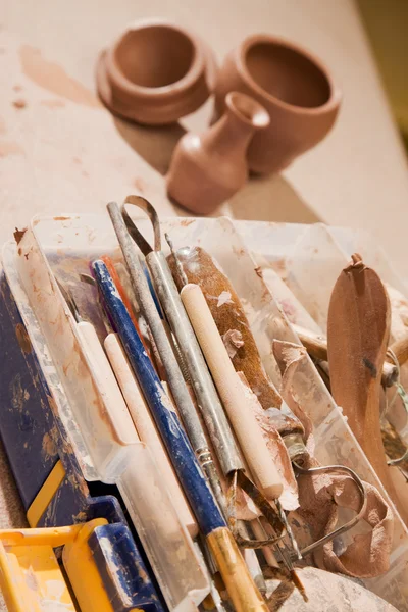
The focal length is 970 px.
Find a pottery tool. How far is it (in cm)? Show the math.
Position in the image: (204, 392)
Endpoints: (134, 199), (262, 584)
Span in the image = sqrt((262 - 134)^2 + (584 - 199)^2) = 406 px
Actual span: about 16.9 cm
Depth = focal length * actual span / span in the image = 970 * 16.9 / 406 = 40.4 cm
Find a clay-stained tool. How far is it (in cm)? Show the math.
Position in the image: (164, 349)
Endpoints: (111, 202), (219, 496)
Span in the image = sqrt((219 - 111)^2 + (496 - 202)^2) = 313 px
Actual span: about 13.2 cm
Depth = focal length * actual span / span in the image = 970 * 13.2 / 313 = 40.9 cm
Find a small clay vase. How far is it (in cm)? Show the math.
Position in the image: (281, 97)
Endpoints: (254, 36), (303, 152)
Span in the image = sqrt((303 - 254)^2 + (152 - 36)^2) = 126 px
Actual span: about 8.6 cm
Depth = focal length * actual span / span in the image = 970 * 8.6 / 126 = 66.2 cm
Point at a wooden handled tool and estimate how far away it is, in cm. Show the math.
Position in the image: (232, 392)
Endpoints: (187, 286), (276, 498)
Span in the image = sqrt((276 - 187)^2 + (498 - 286)^2) = 230 px
Actual span: about 9.6 cm
Depth = focal length * actual span / span in the image = 970 * 9.6 / 230 = 40.5 cm
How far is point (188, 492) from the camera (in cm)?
37.2
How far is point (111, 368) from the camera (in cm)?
39.8
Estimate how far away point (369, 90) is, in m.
0.88
